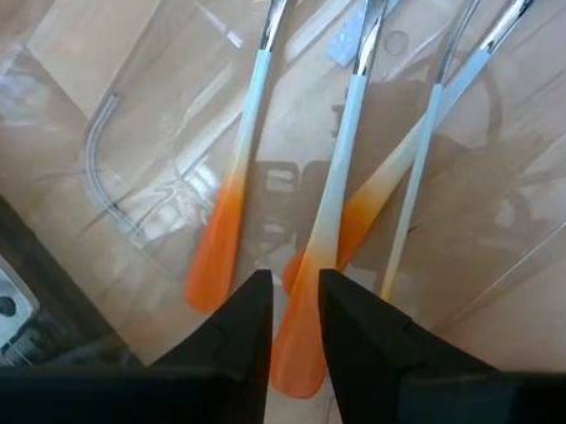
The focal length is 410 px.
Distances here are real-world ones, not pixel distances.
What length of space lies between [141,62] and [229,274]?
0.085 meters

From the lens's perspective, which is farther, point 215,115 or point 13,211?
point 13,211

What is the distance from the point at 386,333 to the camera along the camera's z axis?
0.071 metres

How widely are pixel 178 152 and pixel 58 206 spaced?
0.205ft

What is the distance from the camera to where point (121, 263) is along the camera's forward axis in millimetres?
166

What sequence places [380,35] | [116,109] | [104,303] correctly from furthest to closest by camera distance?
[104,303], [116,109], [380,35]

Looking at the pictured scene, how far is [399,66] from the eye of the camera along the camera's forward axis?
129mm

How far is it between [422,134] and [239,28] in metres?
0.070

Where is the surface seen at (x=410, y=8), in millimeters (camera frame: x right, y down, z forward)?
(38, -62, 125)

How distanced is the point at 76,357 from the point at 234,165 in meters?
0.102

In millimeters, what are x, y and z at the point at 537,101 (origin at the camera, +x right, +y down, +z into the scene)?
(75, -33, 124)

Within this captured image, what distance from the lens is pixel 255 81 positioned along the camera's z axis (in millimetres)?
138

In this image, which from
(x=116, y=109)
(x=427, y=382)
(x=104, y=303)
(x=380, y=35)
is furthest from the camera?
(x=104, y=303)

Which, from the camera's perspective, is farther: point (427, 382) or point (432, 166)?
point (432, 166)

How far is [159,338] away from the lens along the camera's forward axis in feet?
0.558

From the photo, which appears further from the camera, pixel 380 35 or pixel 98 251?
pixel 98 251

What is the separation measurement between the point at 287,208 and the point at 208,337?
0.083 metres

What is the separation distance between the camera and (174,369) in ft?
0.116

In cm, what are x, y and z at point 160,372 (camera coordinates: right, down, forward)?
(-1.1, 1.4, 3.4)

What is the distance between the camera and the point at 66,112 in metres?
0.156

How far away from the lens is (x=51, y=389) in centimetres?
3.4

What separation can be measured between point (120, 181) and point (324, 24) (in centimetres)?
9.6

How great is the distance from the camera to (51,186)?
165 mm
